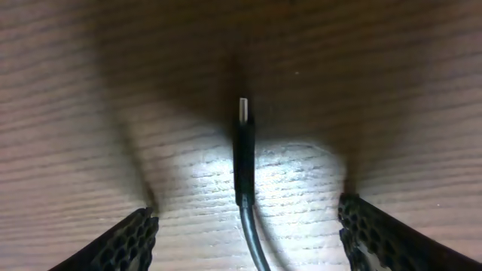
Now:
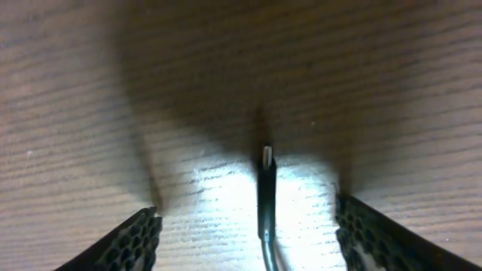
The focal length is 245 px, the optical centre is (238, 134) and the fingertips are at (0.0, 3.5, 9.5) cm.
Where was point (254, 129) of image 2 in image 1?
[229, 81]
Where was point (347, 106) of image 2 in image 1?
[337, 52]
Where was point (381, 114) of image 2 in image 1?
[378, 60]
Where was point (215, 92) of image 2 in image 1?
[184, 34]
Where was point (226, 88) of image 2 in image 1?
[196, 28]
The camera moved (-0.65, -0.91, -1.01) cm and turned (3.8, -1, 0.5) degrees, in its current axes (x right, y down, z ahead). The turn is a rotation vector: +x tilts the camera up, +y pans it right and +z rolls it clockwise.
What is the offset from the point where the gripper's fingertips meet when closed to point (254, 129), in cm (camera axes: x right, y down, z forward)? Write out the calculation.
Match in image 1: (229, 81)
Lens distortion: small
With the camera's turn undone = (229, 81) rotated by (-3.8, 1, -0.5) degrees = (233, 98)
Disparity in y = 98 - 129 = -31 px
Pixels from centre = 98 - 134 = -36 px
Depth = (focal length · move down - pixels from centre · move ahead) / disparity = (245 · (-0.91) - (-36) · (-1.01)) / (-31) = (-222.95 - 36.36) / (-31) = -259.31 / (-31) = 8.4 cm
Right of the camera = (x - centre x) · depth / focal length = (254 - 238) · 8.4 / 245 = 0.5 cm
Down from the camera = (y - centre y) · depth / focal length = (129 - 134) · 8.4 / 245 = -0.2 cm
From the fingertips = (right, down, depth) - fingertips = (0.5, -0.2, 8.4) - (0.0, 3.5, 9.5) = (0.5, -3.7, -1.1) cm
Between the fingers? no
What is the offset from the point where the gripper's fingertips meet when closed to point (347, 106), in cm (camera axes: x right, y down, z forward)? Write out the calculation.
Match in image 1: (337, 52)
Lens distortion: small
With the camera's turn undone = (337, 52) rotated by (-3.8, 1, -0.5) degrees = (339, 68)
Disparity in y = 68 - 106 = -38 px
Pixels from centre = 68 - 134 = -66 px
Depth = (focal length · move down - pixels from centre · move ahead) / disparity = (245 · (-0.91) - (-66) · (-1.01)) / (-38) = (-222.95 - 66.66) / (-38) = -289.61 / (-38) = 7.6 cm
Right of the camera = (x - centre x) · depth / focal length = (347 - 238) · 7.6 / 245 = 3.4 cm
Down from the camera = (y - centre y) · depth / focal length = (106 - 134) · 7.6 / 245 = -0.9 cm
From the fingertips = (right, down, depth) - fingertips = (3.4, -0.9, 7.6) - (0.0, 3.5, 9.5) = (3.4, -4.4, -1.9) cm
Between the fingers? no
